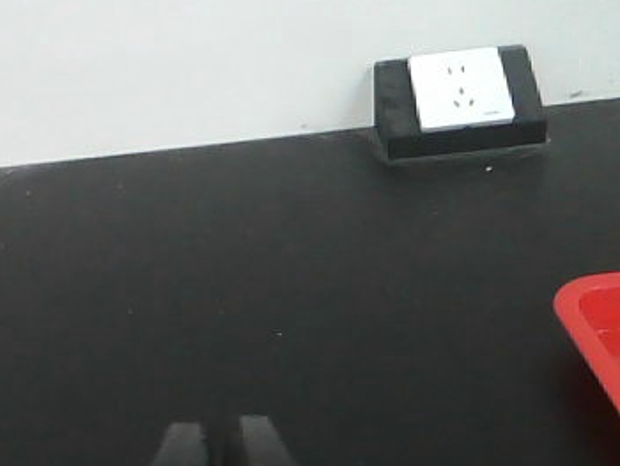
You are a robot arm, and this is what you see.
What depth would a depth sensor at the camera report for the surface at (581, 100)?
around 36.5 inches
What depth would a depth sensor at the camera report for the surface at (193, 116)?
around 35.2 inches
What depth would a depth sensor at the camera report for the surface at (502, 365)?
around 22.0 inches
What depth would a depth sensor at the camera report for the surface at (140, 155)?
around 35.3 inches
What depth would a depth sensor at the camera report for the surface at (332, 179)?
around 32.0 inches
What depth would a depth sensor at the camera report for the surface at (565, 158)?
around 32.1 inches
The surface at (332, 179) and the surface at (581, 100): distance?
around 11.4 inches
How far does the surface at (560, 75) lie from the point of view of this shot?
around 36.0 inches
